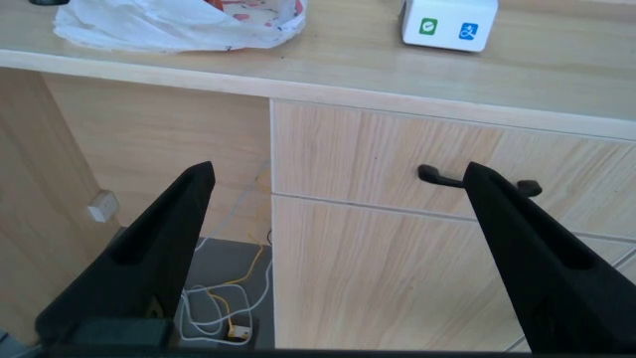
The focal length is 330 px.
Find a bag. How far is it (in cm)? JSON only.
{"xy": [133, 25], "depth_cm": 30.9}
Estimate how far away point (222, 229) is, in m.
1.224
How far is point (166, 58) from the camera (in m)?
0.328
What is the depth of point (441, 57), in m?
0.360
